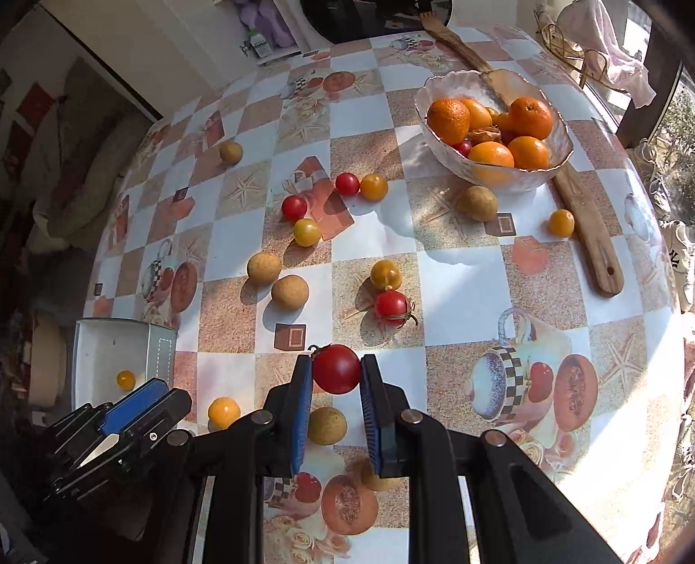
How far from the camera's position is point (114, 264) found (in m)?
0.304

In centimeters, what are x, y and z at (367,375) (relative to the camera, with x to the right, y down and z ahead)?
(0.8, 3.5, 10.0)

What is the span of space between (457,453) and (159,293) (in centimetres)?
30.6

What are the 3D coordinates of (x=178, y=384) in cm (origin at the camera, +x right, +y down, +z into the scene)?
(-15.8, 9.5, 21.4)

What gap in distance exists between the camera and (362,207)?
0.215m

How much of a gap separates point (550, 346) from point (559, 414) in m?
0.048

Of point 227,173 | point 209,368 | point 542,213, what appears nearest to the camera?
point 542,213

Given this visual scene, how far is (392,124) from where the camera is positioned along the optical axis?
0.777 feet

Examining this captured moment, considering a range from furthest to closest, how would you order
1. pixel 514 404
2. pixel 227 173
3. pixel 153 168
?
pixel 153 168, pixel 227 173, pixel 514 404

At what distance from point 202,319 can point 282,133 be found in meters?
0.212

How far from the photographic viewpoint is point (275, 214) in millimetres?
238

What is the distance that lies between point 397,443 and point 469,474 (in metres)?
0.024

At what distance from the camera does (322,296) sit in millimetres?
201

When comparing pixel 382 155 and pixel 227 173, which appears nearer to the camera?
pixel 382 155

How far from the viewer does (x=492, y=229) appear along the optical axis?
183 millimetres

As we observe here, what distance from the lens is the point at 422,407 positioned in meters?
0.160

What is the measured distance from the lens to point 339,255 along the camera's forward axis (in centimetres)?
20.8

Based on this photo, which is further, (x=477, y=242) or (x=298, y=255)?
(x=298, y=255)

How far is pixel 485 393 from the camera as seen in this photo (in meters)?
0.152

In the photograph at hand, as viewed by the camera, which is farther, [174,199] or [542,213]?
[174,199]

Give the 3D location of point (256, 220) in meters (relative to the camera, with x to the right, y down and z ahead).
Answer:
(-0.082, -0.056, 0.242)

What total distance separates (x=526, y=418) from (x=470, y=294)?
0.094 meters

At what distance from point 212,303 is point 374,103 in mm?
258
